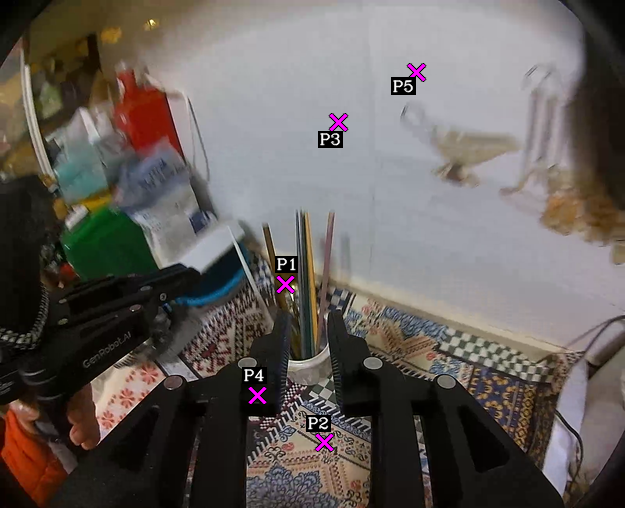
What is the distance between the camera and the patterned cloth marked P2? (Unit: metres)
0.257 m
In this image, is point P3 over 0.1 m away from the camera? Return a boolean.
True
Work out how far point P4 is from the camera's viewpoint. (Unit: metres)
0.069 m
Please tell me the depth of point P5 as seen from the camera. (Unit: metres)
0.168 m
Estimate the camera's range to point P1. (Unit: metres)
0.314 m
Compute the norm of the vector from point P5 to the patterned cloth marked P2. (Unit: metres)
0.452 m
